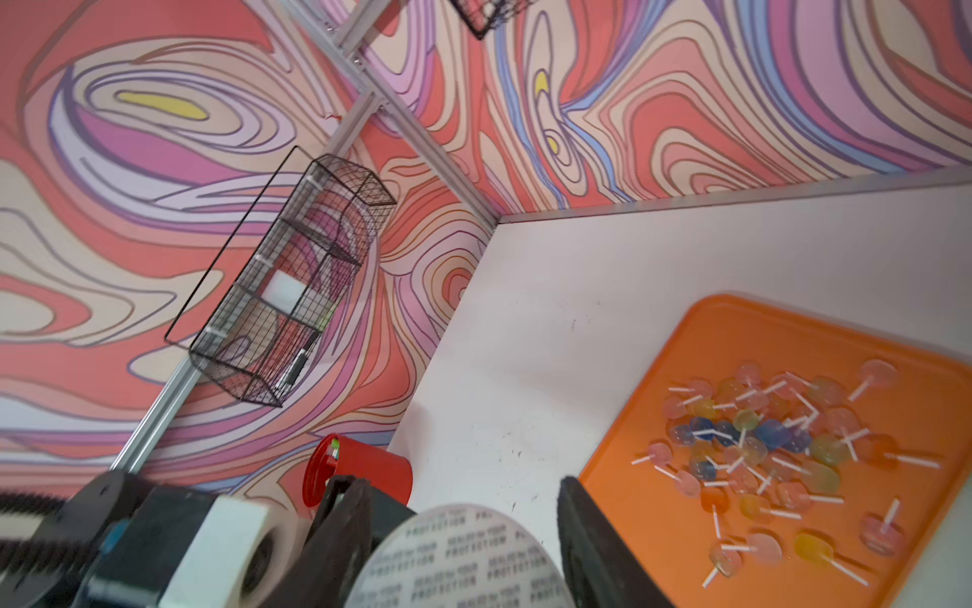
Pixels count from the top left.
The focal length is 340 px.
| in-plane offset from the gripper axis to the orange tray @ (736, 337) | 30.0cm right; 11.6cm down |
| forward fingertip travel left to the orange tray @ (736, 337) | 26.8cm |
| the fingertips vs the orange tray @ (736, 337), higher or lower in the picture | lower |
